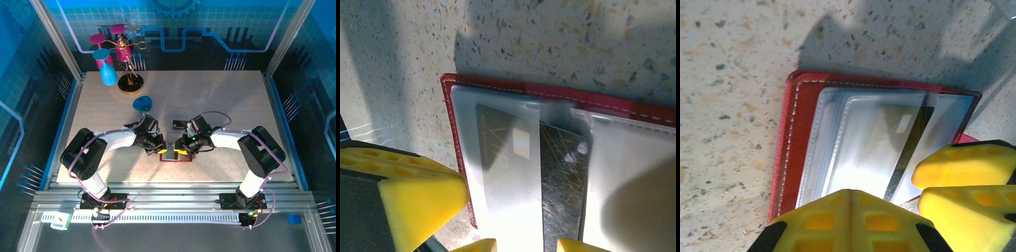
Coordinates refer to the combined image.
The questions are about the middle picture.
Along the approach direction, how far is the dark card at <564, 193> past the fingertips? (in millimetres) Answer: ~14 mm
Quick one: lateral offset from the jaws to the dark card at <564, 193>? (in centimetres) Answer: 1.5 cm right
